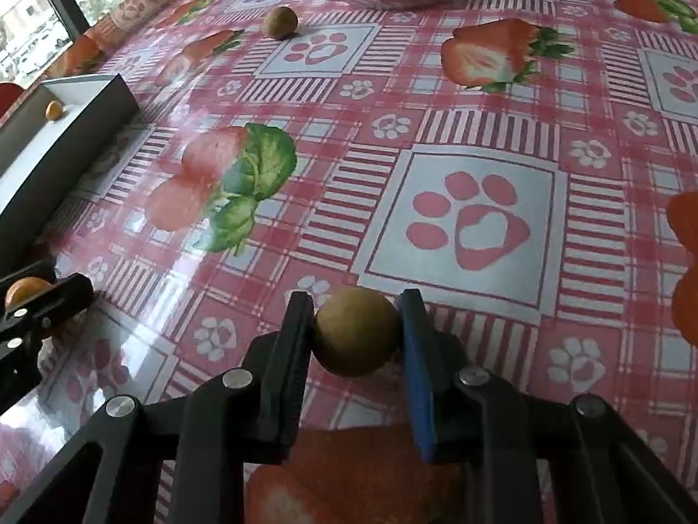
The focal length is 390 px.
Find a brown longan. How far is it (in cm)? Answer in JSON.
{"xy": [357, 331], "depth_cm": 10.2}
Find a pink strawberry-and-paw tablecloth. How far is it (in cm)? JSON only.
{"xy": [491, 165], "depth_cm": 16.1}
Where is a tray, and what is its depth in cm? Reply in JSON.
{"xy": [44, 165], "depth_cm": 21.5}
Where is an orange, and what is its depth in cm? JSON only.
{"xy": [28, 290], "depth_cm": 14.0}
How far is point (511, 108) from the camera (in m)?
0.18
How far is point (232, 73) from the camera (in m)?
0.27
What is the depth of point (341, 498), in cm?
9.6
